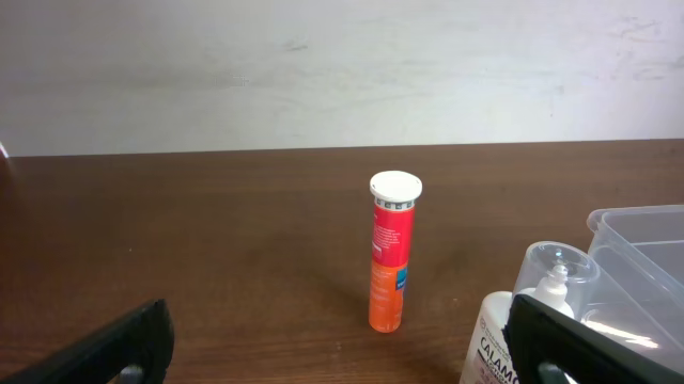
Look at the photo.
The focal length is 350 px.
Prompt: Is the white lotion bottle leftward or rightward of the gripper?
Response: Right.

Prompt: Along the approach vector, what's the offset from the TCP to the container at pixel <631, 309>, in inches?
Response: 4.4 in.

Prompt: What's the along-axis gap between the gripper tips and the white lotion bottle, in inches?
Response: 2.7 in.

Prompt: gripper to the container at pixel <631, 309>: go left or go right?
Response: Right.

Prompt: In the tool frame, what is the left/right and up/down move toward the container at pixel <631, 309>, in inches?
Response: 8.0 in right, 4.3 in down.

